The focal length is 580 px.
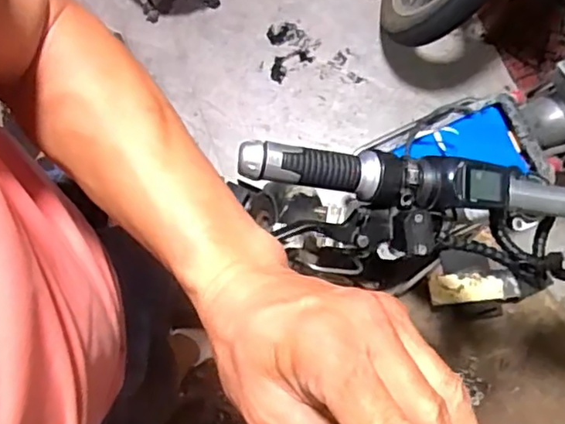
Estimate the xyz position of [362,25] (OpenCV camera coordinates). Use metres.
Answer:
(0.217, -0.505, 1.549)

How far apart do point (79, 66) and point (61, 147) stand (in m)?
0.053

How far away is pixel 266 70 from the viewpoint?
5.118 feet

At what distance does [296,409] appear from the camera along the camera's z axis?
27.4 centimetres

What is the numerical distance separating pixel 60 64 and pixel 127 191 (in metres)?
0.090

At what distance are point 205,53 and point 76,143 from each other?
1286mm

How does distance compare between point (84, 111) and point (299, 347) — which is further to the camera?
point (84, 111)

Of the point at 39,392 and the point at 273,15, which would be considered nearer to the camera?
the point at 39,392

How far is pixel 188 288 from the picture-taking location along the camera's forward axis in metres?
0.323

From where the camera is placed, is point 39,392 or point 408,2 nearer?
point 39,392

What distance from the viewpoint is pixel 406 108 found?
59.12 inches

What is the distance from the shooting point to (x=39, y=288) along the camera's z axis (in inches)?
13.25

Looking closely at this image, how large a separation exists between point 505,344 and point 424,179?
2.079ft

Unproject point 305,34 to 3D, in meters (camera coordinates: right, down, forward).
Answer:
(0.062, -0.482, 1.550)

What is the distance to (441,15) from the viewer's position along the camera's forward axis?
121.4 cm

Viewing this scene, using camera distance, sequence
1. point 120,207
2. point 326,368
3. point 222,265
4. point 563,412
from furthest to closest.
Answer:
point 563,412 → point 120,207 → point 222,265 → point 326,368

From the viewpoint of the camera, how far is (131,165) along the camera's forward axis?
0.346m

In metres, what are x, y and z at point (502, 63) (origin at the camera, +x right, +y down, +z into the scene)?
(0.567, -0.387, 1.505)

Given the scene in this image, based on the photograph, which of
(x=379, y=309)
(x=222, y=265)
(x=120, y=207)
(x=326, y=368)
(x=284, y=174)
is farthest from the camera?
(x=284, y=174)

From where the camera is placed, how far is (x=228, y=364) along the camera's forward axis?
293 millimetres

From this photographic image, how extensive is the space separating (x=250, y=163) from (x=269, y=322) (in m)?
0.231

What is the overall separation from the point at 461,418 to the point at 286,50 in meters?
1.380

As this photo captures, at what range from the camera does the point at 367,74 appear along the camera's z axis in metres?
1.521
